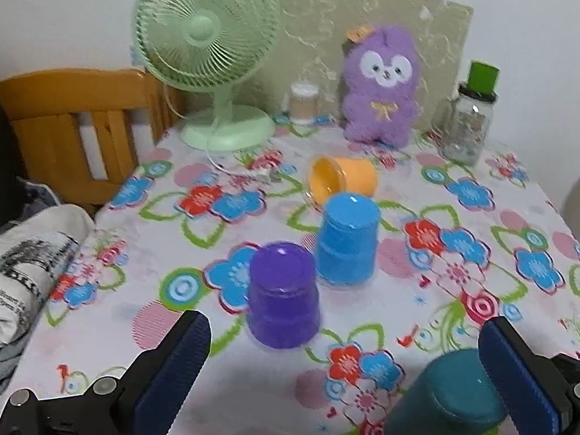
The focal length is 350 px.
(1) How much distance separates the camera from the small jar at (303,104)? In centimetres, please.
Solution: 63.3 cm
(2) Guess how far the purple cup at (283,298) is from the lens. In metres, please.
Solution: 0.251 m
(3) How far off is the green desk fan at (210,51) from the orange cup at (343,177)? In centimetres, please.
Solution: 25.3 cm
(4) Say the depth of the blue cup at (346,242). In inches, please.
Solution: 12.6 in
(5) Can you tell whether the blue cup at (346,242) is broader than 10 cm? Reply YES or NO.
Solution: NO
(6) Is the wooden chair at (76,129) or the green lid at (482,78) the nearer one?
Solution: the green lid
